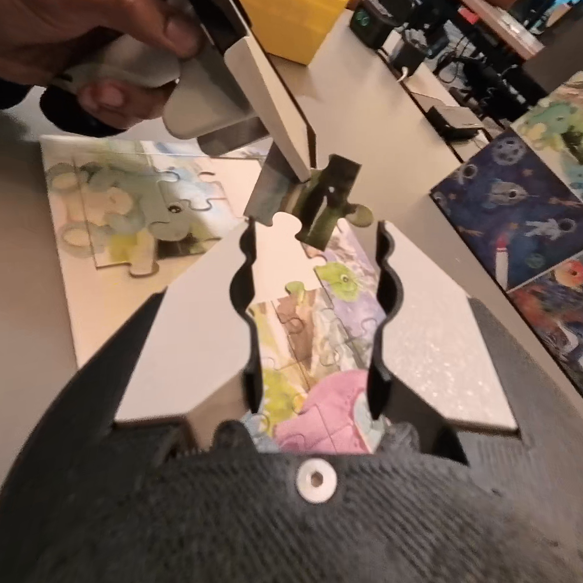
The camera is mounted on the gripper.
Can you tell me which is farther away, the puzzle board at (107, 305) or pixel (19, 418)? the puzzle board at (107, 305)
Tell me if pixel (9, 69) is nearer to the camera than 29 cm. yes
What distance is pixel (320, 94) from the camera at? 40.2 cm
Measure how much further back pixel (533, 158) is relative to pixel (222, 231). 7.2 cm
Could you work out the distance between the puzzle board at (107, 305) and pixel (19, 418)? 5.9 cm
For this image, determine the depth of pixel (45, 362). 17.1 cm
